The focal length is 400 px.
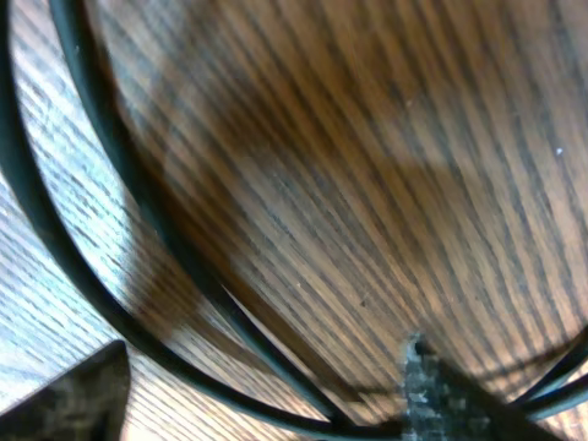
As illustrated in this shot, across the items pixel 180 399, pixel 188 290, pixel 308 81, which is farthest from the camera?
pixel 180 399

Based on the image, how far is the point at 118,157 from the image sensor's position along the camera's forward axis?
0.07 meters

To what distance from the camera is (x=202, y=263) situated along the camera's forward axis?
0.271 feet

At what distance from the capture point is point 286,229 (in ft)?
0.26

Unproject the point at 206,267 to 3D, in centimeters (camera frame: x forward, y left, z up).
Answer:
(8.3, 1.9, -1.0)

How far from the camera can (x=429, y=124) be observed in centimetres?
6.7

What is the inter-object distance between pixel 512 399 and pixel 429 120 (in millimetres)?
81

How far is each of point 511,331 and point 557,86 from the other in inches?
2.13

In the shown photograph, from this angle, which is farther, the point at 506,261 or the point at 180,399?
the point at 180,399

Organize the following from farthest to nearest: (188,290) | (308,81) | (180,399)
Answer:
(180,399)
(188,290)
(308,81)

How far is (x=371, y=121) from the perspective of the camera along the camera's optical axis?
6.6 centimetres

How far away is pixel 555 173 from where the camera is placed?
0.233 feet

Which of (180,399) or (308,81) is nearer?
(308,81)

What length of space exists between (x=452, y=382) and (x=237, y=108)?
62 mm

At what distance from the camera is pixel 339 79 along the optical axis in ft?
0.21

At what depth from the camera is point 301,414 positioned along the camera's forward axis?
0.11 meters

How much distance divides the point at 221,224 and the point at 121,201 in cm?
2.0

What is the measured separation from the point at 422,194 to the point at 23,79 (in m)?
0.07

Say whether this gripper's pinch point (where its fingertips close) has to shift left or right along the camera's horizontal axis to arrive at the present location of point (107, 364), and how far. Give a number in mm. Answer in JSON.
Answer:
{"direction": "left", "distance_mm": 32}

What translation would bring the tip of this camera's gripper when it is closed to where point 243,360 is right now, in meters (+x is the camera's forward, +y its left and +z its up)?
(0.004, 0.006, -0.001)

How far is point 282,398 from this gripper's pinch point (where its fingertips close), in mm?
19

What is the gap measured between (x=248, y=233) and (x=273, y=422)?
6.1 centimetres

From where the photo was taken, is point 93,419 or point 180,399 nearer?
point 93,419

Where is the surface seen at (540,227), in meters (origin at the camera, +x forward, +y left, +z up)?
(0.077, -0.046, -0.001)

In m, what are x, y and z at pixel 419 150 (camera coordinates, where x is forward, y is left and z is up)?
(0.069, -0.021, 0.012)

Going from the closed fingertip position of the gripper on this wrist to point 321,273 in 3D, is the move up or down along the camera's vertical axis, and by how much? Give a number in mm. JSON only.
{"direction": "up", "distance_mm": 23}

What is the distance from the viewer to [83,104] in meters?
0.06
